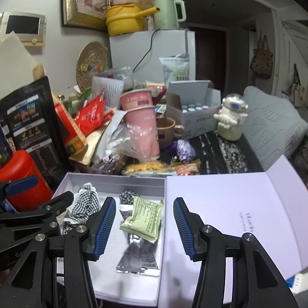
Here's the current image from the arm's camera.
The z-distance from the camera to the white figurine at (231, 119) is 422 mm.
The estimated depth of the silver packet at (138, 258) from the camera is 172 mm.
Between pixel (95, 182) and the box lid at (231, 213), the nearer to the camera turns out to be the box lid at (231, 213).
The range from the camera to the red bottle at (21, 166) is 175 mm.
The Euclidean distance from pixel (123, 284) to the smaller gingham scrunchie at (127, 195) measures 170 mm.
